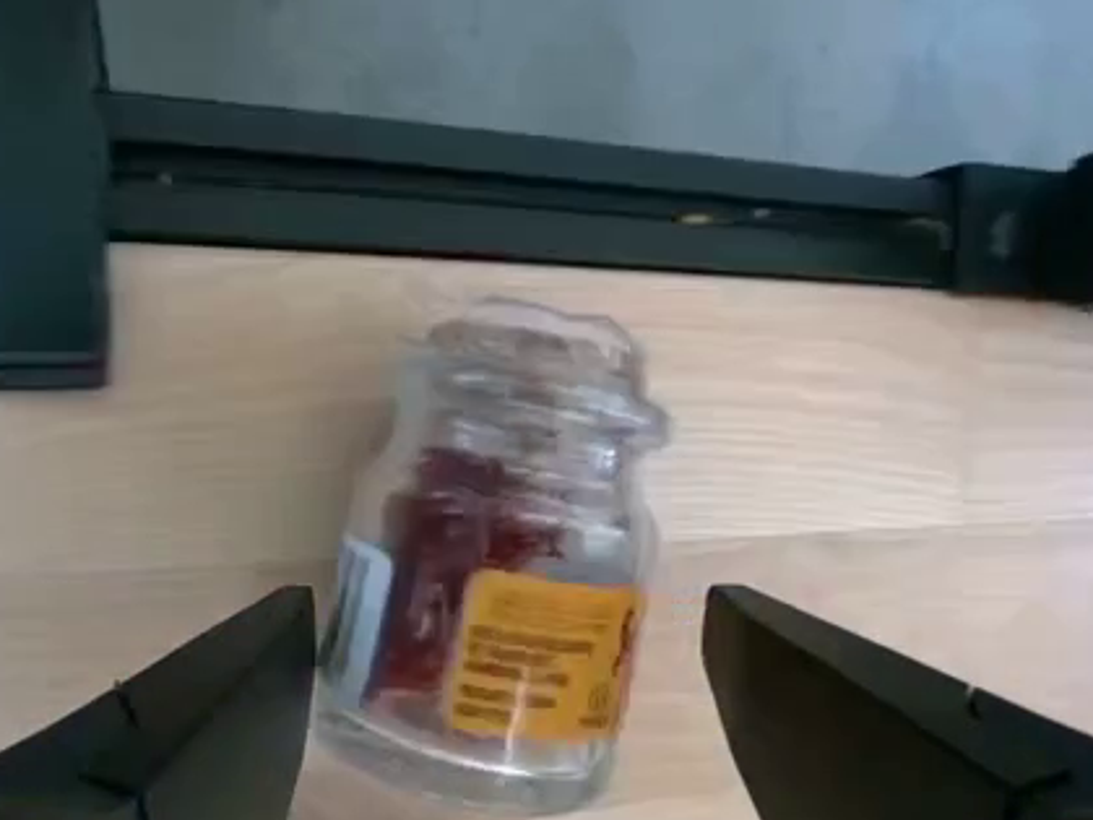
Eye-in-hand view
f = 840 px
**How far should the jaws open to grab the spice jar in m? Reply in plain English.**
Around 0.037 metres, I'd say.

**Please estimate the real-world length of the spice jar, taking its longest visible dimension. Measure in m. Reply in plain English.**
0.061 metres or so.

